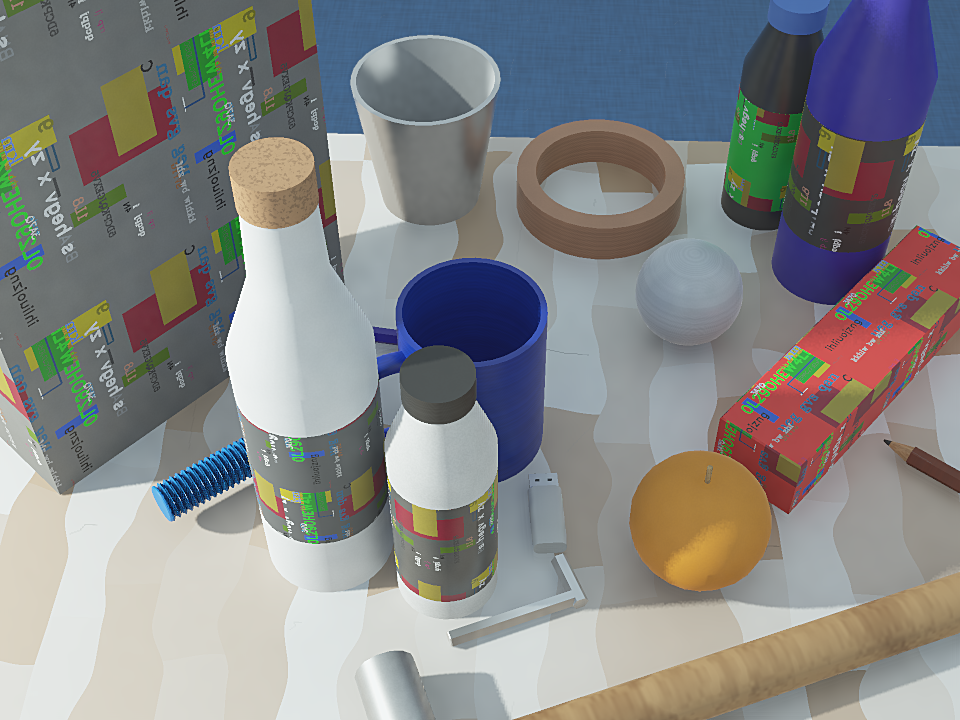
- depth at the box at (845, 369) (centimetres): 66.1
- 3D distance between the cup at (427, 153) and the hex key at (530, 610) (centimetres): 26.8
- closer: point (724, 329) or the bottle at (443, 486): bottle at (443, 486)
- larger camera distance point (434, 44) or point (935, 114): point (935, 114)
- closer to camera (point (833, 19) vs the cup at (427, 153)): cup at (427, 153)
- point (382, 99) depth (from camera) (centimetres): 78.4
